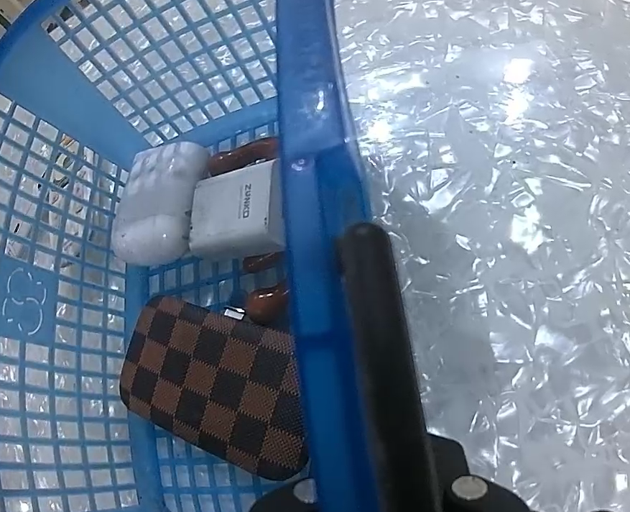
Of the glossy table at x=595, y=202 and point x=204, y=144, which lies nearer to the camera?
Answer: the glossy table at x=595, y=202
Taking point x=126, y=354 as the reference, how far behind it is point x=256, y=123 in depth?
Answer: roughly 3.6 cm
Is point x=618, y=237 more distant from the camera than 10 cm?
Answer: yes
